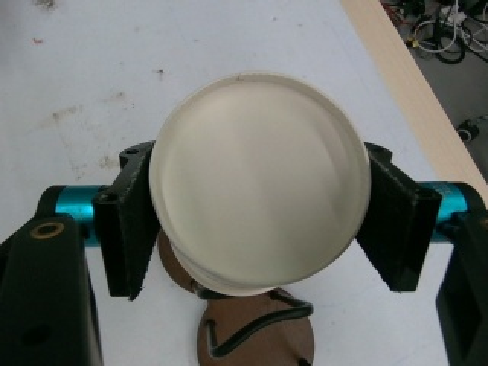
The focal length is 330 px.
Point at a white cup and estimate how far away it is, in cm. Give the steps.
Location: (260, 163)
Edges: (211, 84), (307, 276)
Span in pixels = √((307 - 211)² + (276 - 84)²) = 215 px
Real span ≈ 6.0 cm
Depth = focal length · real span / span in pixels = 330 · 6.0 / 215 = 9.2 cm
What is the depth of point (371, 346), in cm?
32.0
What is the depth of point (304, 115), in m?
0.098
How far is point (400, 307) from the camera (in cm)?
33.0
